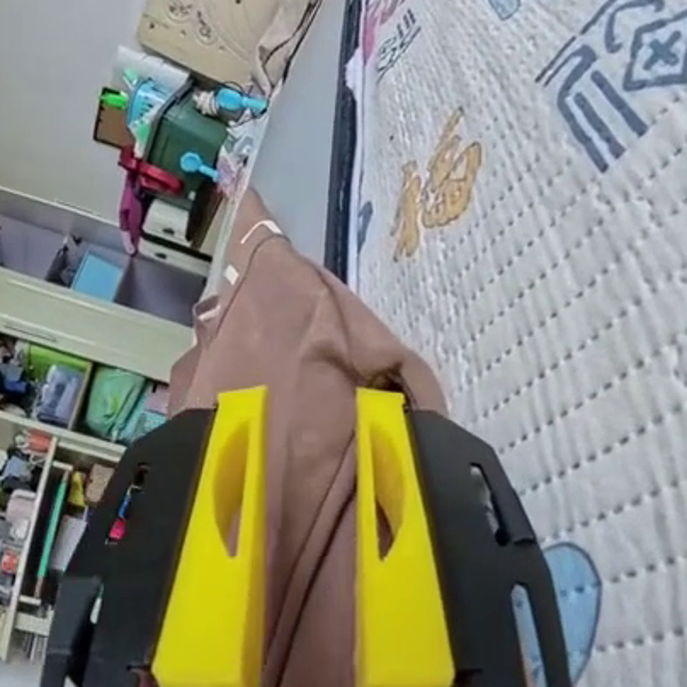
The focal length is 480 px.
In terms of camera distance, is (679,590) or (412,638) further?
(679,590)

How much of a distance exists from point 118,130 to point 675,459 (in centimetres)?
274.3

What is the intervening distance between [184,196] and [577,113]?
2295 millimetres

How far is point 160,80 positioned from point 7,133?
3.709 feet

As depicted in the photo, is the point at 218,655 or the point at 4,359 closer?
the point at 218,655

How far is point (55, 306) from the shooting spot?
2.552 meters

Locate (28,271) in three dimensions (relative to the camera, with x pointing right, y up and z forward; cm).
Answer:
(-209.9, 54.1, 279.5)

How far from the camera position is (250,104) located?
63.34 inches

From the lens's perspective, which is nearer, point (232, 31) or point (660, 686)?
point (660, 686)

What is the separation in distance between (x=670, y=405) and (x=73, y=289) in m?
3.145

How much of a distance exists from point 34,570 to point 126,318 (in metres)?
1.572

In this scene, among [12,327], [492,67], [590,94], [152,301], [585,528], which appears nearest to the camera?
[585,528]

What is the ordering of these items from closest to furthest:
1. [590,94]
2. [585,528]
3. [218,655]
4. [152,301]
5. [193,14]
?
1. [218,655]
2. [585,528]
3. [590,94]
4. [193,14]
5. [152,301]

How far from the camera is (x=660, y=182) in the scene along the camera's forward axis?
0.413ft

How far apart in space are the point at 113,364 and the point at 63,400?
355 millimetres

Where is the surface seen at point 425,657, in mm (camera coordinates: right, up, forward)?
(12, -43, 58)

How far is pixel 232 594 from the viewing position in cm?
6.5

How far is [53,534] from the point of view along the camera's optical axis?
2122mm

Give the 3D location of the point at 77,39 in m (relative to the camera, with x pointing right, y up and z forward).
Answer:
(-1.236, 1.509, 1.864)

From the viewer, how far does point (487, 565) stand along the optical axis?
0.072 metres

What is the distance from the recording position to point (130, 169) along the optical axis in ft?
6.787

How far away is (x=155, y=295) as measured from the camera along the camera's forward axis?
315.5 cm

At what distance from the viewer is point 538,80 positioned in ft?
0.640
